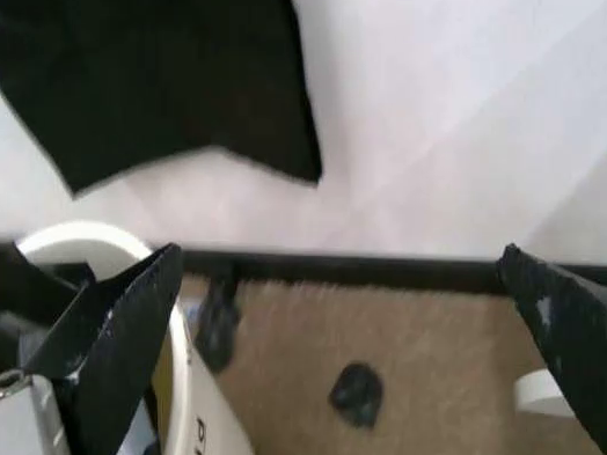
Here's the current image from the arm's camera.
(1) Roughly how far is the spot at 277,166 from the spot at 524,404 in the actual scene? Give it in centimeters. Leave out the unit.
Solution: 33.7
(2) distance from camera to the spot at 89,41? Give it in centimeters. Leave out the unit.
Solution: 31.9
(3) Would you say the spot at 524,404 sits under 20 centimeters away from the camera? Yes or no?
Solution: No.
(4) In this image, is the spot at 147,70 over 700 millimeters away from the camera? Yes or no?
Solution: No.
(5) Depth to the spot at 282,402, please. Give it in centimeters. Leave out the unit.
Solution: 48.2
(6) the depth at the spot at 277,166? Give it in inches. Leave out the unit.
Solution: 14.3
